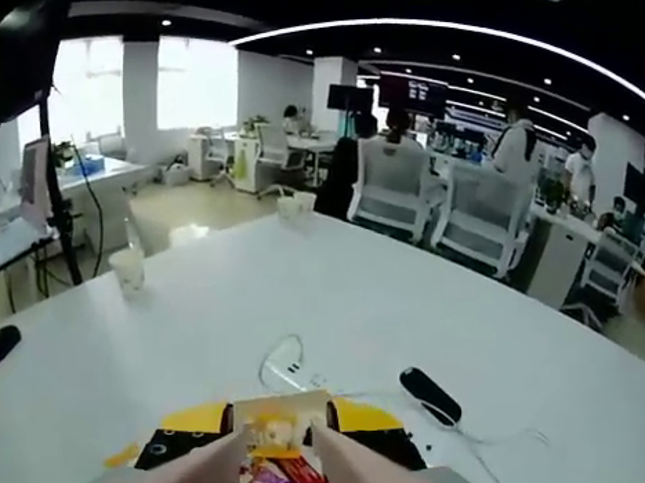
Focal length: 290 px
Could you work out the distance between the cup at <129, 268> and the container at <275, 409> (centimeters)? 38
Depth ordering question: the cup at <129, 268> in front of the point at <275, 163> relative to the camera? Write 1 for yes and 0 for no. 1
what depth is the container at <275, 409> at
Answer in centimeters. 31
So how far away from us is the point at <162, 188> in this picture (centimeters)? 394
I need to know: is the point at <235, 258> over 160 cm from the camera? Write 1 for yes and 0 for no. 0
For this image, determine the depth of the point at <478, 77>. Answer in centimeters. 465
